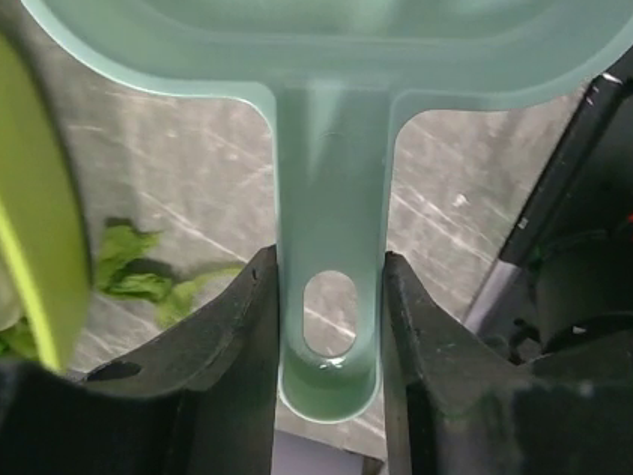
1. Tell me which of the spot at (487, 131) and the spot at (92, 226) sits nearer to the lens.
the spot at (487, 131)
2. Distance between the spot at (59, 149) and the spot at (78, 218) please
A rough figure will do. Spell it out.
two inches
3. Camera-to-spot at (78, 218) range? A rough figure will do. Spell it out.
fourteen inches
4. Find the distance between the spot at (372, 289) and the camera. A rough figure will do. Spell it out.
five inches
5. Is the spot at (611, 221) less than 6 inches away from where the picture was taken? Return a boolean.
false
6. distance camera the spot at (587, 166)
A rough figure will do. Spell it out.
eleven inches
